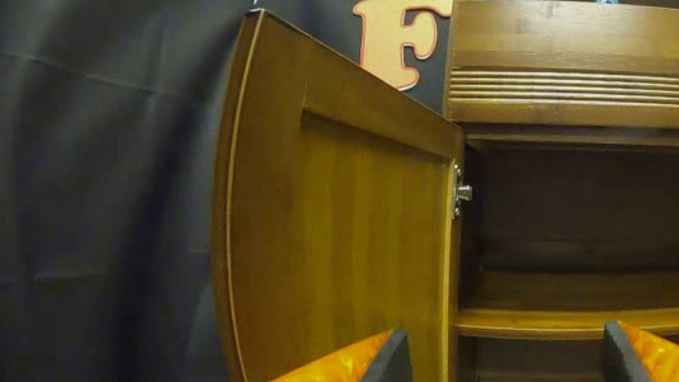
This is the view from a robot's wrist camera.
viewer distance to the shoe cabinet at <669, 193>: 526 millimeters
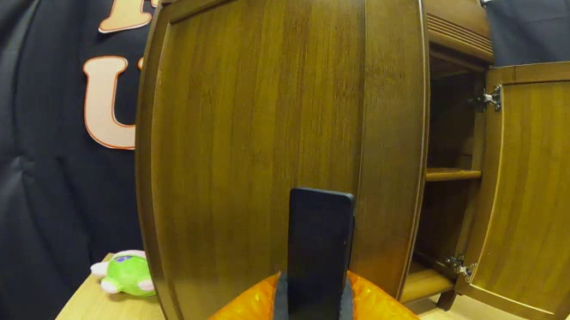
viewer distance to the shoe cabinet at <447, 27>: 343 millimeters
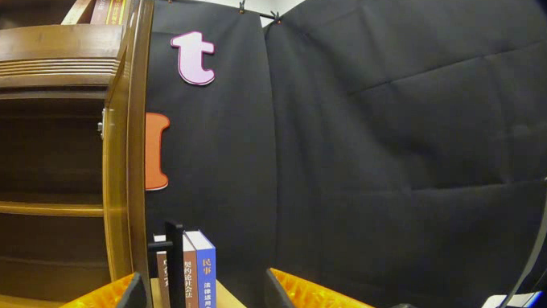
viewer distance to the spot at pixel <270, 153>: 1149 millimeters
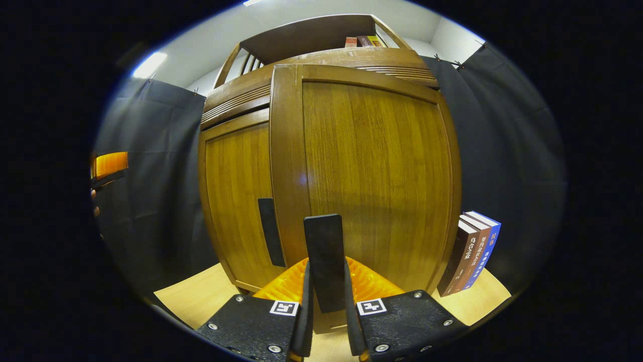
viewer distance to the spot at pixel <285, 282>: 93 millimeters
